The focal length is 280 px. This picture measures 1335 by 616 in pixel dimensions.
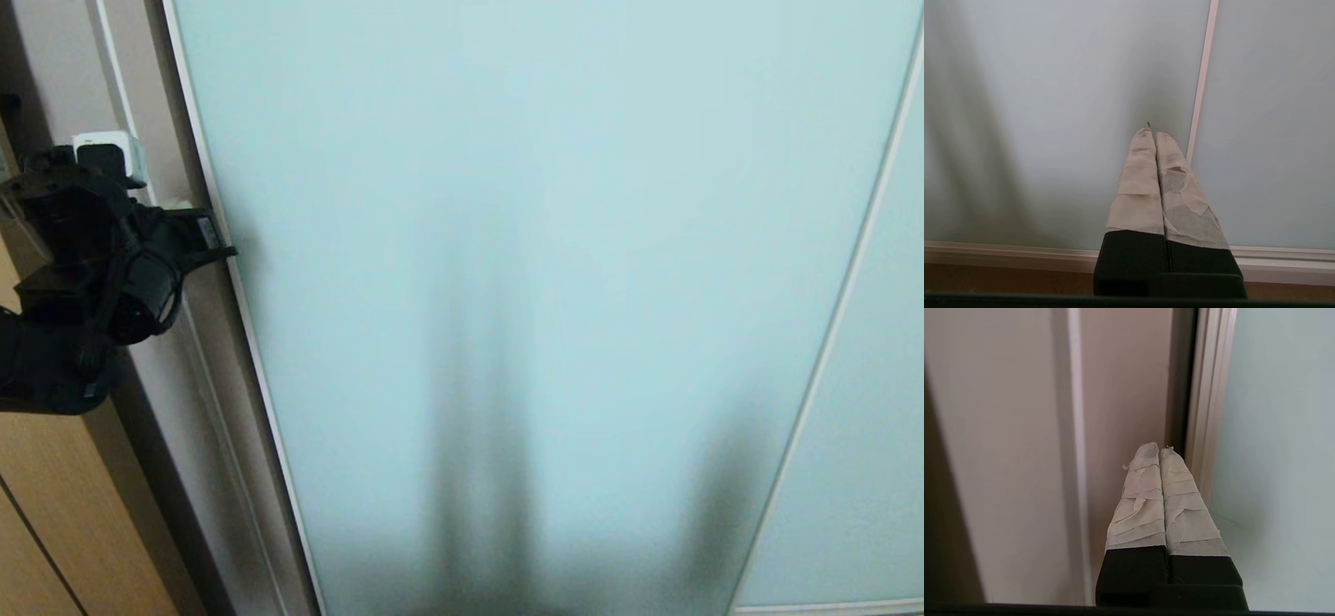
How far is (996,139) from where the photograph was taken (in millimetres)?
569

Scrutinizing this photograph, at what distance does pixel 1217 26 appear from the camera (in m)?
0.43

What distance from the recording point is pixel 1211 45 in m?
0.45

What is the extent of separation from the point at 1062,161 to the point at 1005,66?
0.705ft

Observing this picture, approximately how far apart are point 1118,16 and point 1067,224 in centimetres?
49.9

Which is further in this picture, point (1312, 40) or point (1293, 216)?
point (1293, 216)

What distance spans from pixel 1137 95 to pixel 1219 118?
162 millimetres

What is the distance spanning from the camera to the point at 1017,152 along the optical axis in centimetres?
58.5

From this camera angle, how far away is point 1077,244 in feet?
2.47

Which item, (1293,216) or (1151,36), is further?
(1293,216)

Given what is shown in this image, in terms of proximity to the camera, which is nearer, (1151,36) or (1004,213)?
(1151,36)

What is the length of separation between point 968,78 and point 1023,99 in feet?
0.34

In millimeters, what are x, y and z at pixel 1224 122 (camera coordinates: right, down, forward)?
(180, -60, 528)

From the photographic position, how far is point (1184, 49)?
1.492ft

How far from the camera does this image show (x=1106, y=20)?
435mm

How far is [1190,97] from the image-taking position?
50.1cm

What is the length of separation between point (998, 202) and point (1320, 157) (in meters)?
0.73

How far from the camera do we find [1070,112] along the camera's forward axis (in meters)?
0.53

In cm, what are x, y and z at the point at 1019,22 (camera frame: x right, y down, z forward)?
(-17.8, -21.1, 44.3)

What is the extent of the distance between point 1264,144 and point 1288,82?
0.13 m

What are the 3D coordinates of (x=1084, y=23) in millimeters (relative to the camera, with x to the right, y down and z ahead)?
(-73, -208, 438)
